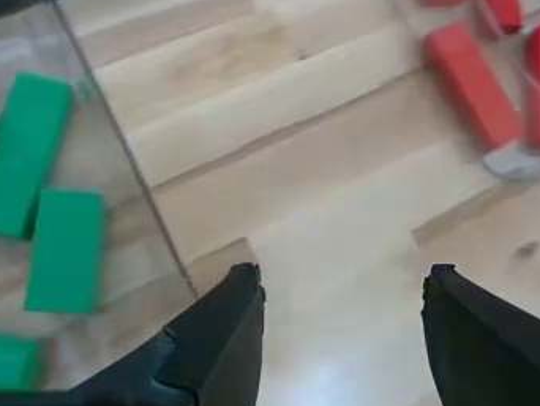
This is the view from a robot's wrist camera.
Give me the width of the red block seen at (477, 97), please. Roughly is fine. Spell it out. Thirty-four millimetres.
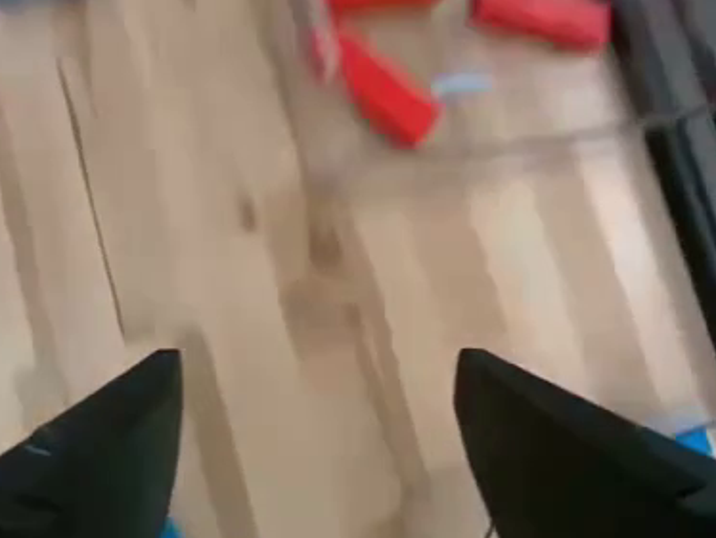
Give me the width of the red bar seen at (395, 104), please. Roughly is fine. Spell it out. Thirty-three millimetres.
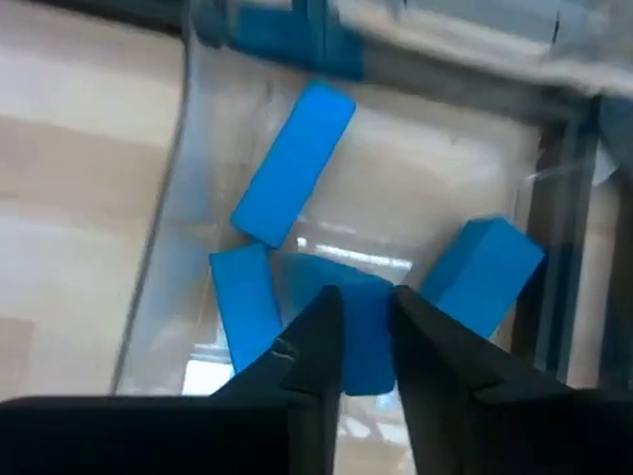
Give me the width of the blue block seen at (277, 193), please. Roughly is fine. Spell it out. Twenty-five millimetres.
